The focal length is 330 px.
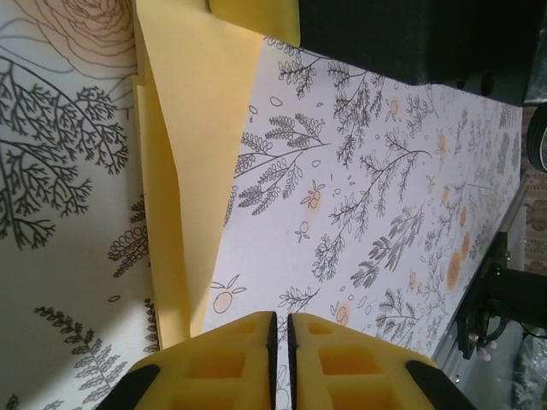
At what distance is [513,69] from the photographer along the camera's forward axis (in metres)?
0.078

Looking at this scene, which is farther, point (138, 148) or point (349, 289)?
point (349, 289)

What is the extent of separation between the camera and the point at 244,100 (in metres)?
0.122

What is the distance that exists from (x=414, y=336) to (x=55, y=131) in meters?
0.287

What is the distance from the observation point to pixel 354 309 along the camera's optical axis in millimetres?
198

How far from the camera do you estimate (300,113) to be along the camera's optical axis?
5.79 inches

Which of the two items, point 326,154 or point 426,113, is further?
point 426,113

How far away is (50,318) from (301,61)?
0.129 meters

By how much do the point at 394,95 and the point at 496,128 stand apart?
0.934ft

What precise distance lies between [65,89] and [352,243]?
15.2cm

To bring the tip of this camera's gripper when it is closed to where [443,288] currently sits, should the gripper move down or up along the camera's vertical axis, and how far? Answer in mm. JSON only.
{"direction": "down", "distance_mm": 45}

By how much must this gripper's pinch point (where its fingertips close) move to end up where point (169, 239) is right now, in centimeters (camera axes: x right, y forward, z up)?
(-3.6, 1.2, 2.4)

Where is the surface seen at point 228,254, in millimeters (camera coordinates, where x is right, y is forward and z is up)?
(-18, 126, -18)

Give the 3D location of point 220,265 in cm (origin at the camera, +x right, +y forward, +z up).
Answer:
(-2.1, 12.3, -2.2)

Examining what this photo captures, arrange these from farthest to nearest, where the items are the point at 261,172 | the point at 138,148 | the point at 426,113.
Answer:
1. the point at 426,113
2. the point at 261,172
3. the point at 138,148

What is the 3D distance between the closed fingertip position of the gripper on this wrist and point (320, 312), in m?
0.084

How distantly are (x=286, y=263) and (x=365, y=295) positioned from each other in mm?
81

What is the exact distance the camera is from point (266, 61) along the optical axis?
13.0cm

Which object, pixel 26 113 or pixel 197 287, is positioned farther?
pixel 197 287

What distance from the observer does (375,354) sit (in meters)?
0.066

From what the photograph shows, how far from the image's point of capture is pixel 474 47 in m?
0.082

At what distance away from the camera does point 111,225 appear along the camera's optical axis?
0.308 feet

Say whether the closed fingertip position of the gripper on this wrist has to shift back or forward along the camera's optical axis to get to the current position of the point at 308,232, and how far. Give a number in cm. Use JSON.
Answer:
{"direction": "forward", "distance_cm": 6.6}

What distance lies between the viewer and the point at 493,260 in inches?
17.21

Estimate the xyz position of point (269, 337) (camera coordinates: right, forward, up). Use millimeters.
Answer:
(-2, 73, -29)

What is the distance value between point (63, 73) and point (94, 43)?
0.012 metres

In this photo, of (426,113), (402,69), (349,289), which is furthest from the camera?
(426,113)
